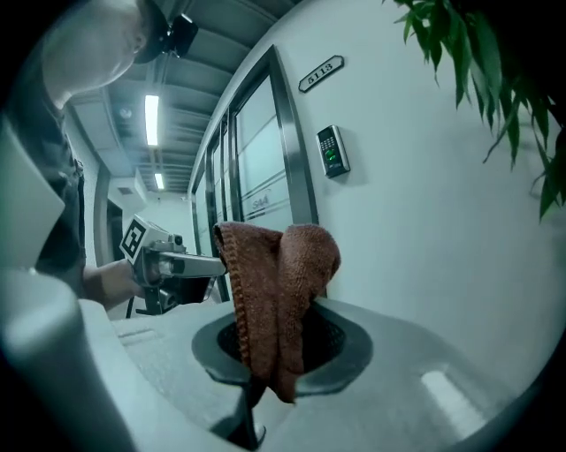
farther of the spot at (240, 184) and the spot at (340, 176) - The spot at (240, 184)
camera-to-spot at (236, 114) distance - 120 centimeters
est. distance the spot at (222, 291) to the spot at (240, 184) - 185 centimeters
depth to the spot at (222, 291) - 202 centimeters
nearer of the spot at (187, 139) and the spot at (400, 251) - The spot at (400, 251)
real distance the spot at (236, 114) to the spot at (187, 139) - 246 centimeters
